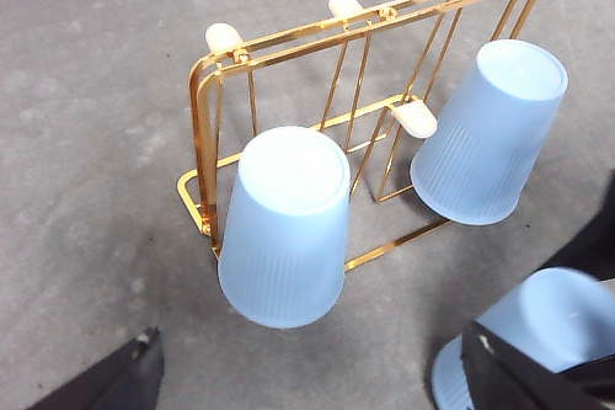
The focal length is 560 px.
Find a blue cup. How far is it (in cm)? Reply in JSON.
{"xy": [472, 166], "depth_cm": 37.2}
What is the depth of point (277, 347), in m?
0.388
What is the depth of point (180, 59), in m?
0.510
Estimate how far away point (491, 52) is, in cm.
34.9
